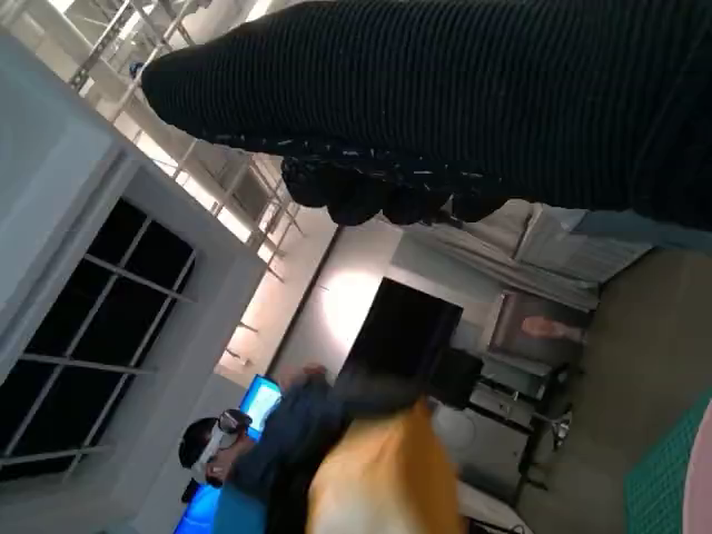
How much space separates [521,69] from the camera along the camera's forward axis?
2.24 inches

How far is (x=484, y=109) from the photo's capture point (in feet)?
0.20

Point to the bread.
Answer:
(385, 483)

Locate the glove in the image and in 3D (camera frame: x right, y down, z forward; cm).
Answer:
(467, 99), at (1.5, -2.2, 6.0)

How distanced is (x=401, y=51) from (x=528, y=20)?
17mm

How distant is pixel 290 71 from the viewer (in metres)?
0.07

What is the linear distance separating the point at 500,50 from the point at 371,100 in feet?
0.06

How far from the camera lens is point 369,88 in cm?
6.4

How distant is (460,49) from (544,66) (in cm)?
1.1

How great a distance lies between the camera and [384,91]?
0.209 ft

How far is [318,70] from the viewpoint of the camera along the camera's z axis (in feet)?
0.22

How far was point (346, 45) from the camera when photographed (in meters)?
0.07

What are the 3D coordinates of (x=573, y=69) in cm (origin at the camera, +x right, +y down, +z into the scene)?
(2.7, -2.4, 5.5)

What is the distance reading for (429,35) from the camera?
0.200 ft

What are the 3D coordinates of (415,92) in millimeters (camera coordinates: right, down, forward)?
(8, -24, 63)
